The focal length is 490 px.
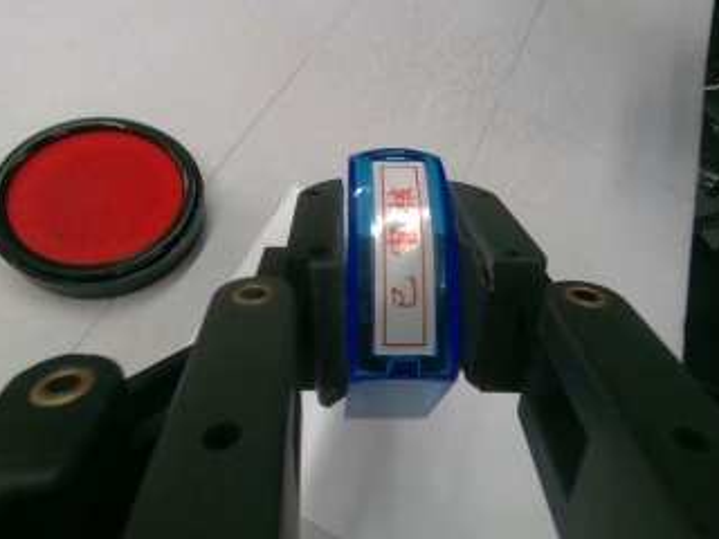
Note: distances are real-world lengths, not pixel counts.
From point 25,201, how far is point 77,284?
0.120 feet

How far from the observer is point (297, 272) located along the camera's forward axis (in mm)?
85

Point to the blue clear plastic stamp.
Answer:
[401,284]

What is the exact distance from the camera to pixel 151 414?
7.2cm

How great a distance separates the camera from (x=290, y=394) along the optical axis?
0.06m

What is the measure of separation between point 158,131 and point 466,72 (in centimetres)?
15.4

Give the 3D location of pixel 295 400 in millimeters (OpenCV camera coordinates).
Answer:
(-8, 17, 63)

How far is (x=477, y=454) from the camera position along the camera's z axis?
0.16m

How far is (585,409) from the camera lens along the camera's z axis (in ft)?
0.21

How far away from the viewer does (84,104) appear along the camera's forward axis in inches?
7.73

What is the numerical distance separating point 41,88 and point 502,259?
204mm

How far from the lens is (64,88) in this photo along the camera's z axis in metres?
0.20

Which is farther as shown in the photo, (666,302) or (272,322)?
(666,302)

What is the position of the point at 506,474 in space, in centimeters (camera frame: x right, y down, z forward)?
(4.8, 6.8, 16.0)

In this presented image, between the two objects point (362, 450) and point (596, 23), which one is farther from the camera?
point (596, 23)

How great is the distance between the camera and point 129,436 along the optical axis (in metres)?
0.07

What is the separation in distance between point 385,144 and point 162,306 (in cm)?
11.5

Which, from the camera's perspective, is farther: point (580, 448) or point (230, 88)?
point (230, 88)
